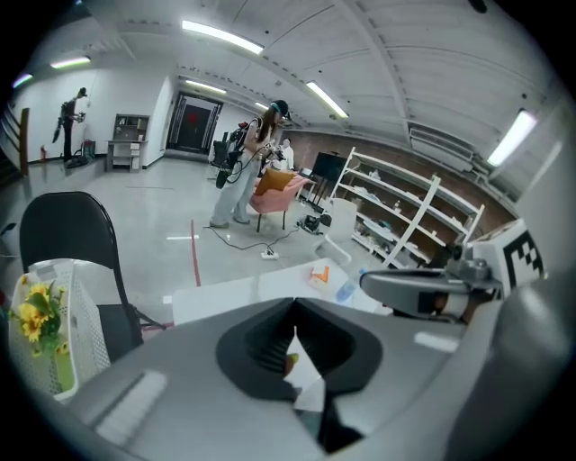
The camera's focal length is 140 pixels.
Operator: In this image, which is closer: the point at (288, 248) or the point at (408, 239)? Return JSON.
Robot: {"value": "point at (288, 248)"}
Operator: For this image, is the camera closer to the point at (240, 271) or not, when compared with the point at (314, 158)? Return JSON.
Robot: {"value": true}
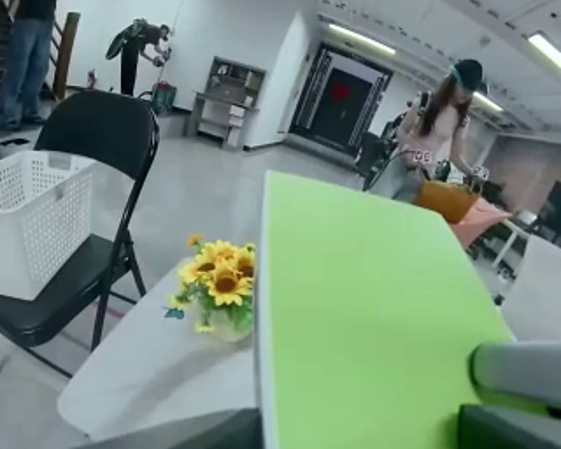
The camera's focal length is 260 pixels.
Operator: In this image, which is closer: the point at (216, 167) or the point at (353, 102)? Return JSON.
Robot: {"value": "point at (216, 167)"}
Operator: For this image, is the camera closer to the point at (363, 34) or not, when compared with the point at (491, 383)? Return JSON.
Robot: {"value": false}
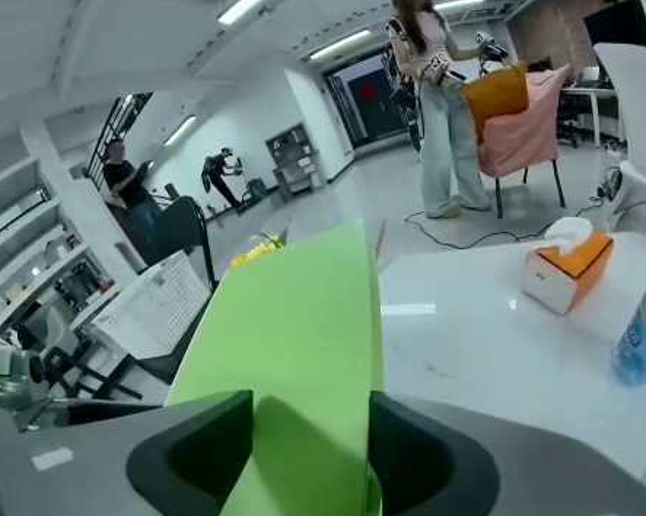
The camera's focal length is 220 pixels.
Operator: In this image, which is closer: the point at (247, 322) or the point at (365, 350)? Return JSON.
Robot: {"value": "point at (365, 350)"}
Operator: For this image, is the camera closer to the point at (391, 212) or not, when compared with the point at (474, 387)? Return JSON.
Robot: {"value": false}
